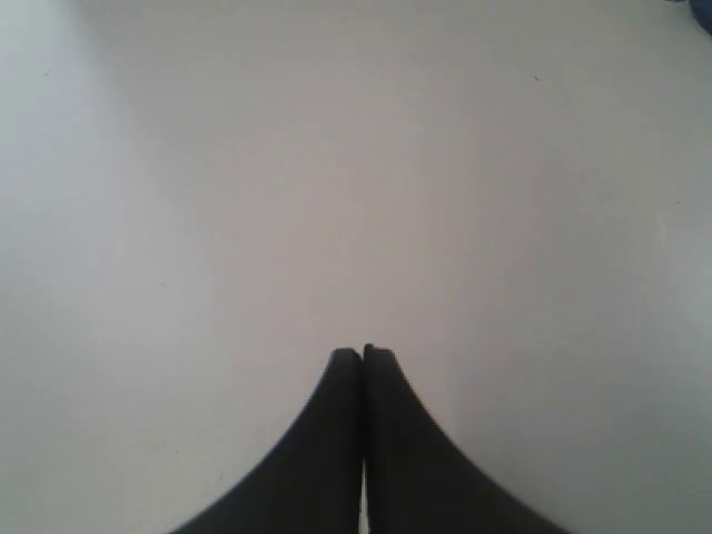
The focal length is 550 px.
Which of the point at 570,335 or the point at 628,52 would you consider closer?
the point at 570,335

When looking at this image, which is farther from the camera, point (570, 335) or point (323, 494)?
point (570, 335)

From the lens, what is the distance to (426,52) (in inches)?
16.43

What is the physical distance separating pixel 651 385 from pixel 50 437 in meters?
0.243

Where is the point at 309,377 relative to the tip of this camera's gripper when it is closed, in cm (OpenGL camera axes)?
(-2.0, -2.6, -11.4)

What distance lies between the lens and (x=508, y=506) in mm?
64

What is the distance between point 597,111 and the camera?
34.9cm

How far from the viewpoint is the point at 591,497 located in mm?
195

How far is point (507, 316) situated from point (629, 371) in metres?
0.052

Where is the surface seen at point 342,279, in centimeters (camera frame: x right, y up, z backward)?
(-0.6, -1.8, -27.0)

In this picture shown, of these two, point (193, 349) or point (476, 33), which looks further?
point (476, 33)

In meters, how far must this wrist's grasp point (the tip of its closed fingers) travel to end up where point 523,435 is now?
0.119

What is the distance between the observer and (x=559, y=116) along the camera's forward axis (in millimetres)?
349

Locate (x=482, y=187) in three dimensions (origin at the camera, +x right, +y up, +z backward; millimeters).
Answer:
(72, 31, -309)

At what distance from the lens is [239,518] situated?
0.061m

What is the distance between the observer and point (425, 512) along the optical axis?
6.3cm

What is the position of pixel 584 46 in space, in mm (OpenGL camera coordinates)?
(168, 143, -403)

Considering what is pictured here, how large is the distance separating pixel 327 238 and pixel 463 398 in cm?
11.0

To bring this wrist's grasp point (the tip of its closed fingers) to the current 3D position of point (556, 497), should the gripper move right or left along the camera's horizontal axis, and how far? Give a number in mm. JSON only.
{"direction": "right", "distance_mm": 70}

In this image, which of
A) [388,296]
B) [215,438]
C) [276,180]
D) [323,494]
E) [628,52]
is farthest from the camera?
[628,52]

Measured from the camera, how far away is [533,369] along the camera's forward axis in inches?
9.04

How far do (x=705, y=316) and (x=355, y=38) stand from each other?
1.043 feet

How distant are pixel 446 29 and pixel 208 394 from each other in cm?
34.0

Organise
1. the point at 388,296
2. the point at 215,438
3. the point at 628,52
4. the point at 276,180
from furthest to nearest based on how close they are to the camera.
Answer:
the point at 628,52
the point at 276,180
the point at 388,296
the point at 215,438

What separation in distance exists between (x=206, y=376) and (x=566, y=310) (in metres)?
0.163

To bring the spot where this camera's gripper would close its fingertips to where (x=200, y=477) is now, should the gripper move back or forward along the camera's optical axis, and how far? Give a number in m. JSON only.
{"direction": "forward", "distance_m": 0.090}

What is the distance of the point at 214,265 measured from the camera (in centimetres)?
28.2
